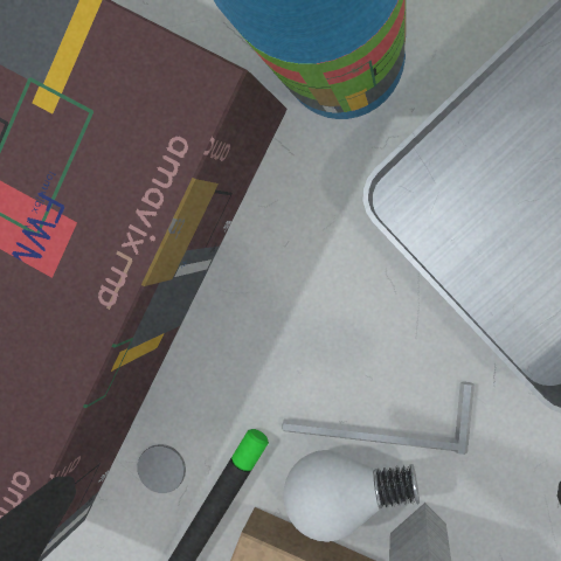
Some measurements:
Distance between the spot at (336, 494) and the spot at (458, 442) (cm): 5.0
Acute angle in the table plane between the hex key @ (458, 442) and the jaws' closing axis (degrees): 4
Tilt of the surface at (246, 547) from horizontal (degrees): 1
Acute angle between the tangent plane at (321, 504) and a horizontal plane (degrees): 12
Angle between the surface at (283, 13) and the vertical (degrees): 18
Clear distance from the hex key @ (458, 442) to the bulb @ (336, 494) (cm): 0.5
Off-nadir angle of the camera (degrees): 12
